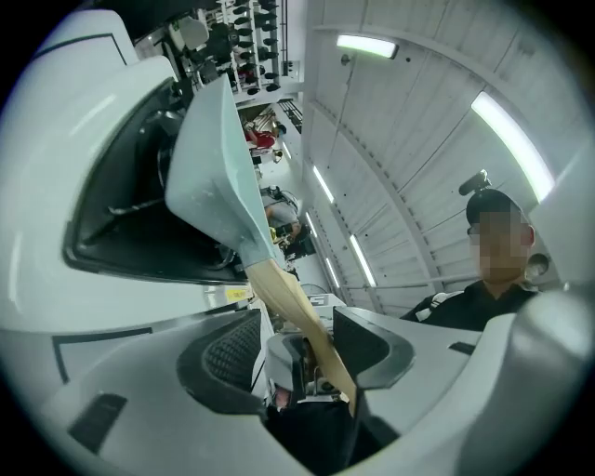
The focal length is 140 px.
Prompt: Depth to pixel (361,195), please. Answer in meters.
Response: 2.824 meters

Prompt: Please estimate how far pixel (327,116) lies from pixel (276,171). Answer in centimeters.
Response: 239.4 centimeters

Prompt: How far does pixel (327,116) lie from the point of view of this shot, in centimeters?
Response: 249.1 centimeters

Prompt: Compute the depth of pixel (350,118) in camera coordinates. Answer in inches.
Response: 84.6 inches

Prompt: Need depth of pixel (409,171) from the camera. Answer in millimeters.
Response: 1572 millimeters

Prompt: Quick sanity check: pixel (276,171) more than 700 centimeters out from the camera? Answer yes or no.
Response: no

